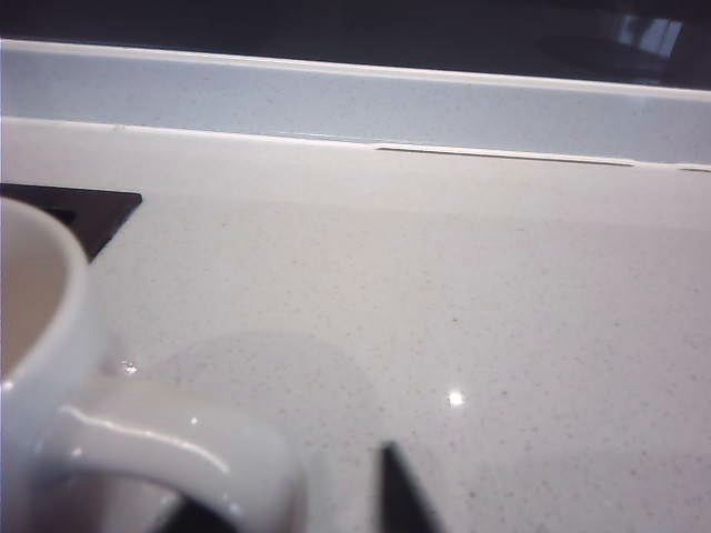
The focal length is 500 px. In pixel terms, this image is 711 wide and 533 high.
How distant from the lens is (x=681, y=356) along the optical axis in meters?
0.220

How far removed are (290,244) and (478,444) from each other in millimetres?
144

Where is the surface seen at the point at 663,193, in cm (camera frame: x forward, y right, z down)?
(35.9, 21.3, -5.0)

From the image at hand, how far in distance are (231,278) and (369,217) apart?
0.315 feet

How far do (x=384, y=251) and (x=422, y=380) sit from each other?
0.092 meters

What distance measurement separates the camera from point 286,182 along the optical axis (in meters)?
0.333

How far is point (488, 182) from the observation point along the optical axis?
353mm

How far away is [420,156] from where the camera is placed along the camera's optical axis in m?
0.384

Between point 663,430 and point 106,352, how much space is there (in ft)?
0.698

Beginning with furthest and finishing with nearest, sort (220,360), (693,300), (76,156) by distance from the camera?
(76,156)
(693,300)
(220,360)

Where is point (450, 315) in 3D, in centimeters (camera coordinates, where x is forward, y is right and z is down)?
(23.2, 4.1, 2.3)

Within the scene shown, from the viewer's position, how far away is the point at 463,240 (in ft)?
0.946

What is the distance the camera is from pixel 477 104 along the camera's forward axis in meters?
0.370

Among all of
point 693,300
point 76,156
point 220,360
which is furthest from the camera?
point 76,156

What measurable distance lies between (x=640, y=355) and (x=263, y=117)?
0.957ft

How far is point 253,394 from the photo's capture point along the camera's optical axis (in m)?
0.187

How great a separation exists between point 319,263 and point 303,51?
0.200 meters

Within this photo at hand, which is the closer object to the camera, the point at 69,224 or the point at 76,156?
the point at 69,224

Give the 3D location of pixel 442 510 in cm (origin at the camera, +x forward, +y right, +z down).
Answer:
(15.5, 2.5, 7.5)

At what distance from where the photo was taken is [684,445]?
0.595 ft

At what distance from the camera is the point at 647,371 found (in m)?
0.211

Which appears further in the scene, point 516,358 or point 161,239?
point 161,239

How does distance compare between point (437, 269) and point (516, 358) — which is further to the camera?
point (437, 269)
